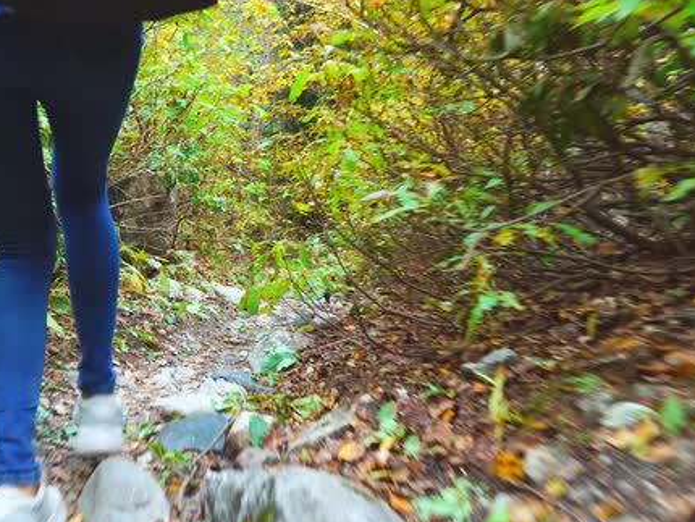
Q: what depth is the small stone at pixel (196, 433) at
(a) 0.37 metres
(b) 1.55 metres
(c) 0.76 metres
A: b
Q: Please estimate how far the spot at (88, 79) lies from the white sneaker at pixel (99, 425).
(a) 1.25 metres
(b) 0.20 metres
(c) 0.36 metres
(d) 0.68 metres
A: d
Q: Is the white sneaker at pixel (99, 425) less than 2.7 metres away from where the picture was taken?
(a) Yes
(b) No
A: a
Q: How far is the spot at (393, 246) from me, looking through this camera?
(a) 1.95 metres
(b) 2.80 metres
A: a
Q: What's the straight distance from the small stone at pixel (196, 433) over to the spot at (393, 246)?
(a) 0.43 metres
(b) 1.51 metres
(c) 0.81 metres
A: c
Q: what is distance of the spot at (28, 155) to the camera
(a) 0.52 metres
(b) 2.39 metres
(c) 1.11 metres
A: c
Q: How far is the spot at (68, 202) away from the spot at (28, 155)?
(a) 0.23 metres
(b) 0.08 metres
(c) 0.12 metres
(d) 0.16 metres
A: d
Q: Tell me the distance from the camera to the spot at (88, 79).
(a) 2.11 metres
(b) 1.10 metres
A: b
